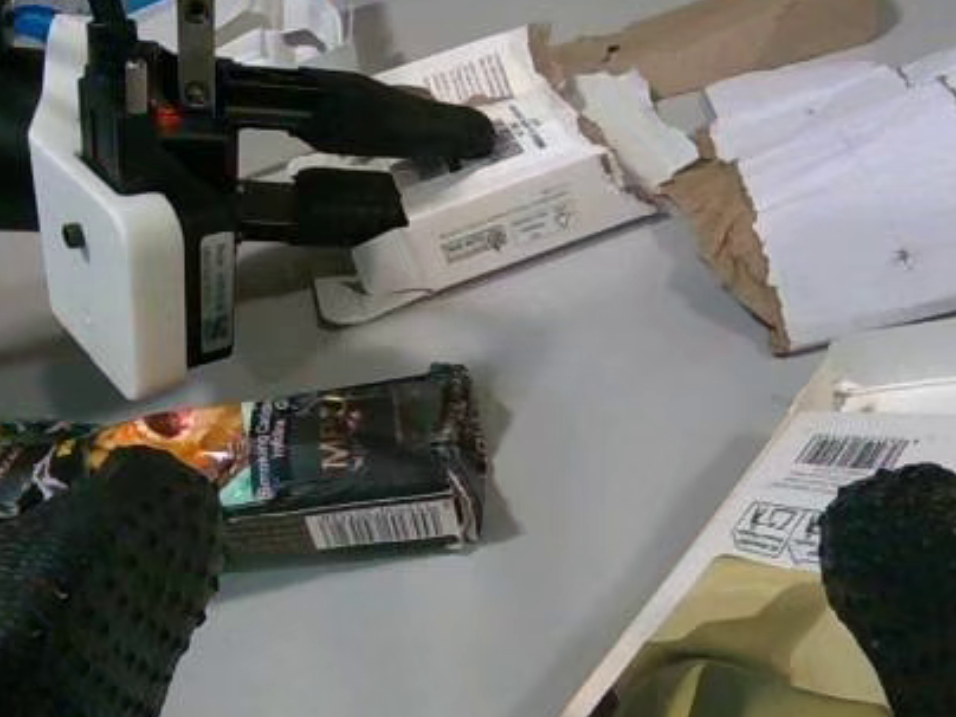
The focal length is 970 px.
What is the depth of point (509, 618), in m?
0.186
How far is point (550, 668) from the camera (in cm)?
17.6
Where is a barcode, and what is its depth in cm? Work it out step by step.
Position in the image: (429, 517)
Edge pixels: (309, 531), (455, 518)
Apparent span = √((455 - 309)² + (531 - 518)²) = 147 px
True span ≈ 3.0 cm
Depth = focal length × true span / apparent span = 970 × 3.0 / 147 = 19.8 cm
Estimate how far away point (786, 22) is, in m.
0.298
